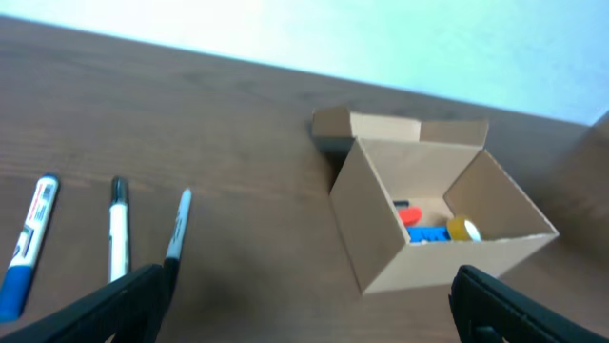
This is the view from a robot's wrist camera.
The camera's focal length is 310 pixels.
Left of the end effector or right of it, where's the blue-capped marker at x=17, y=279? left
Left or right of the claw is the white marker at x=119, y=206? left
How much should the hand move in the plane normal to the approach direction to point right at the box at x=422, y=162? right: 150 millimeters / down: 93 millimeters
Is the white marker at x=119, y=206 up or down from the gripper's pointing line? down
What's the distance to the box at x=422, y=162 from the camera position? around 400 millimeters
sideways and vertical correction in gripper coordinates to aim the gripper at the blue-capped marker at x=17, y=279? left: 222 millimeters / down: 106 millimeters
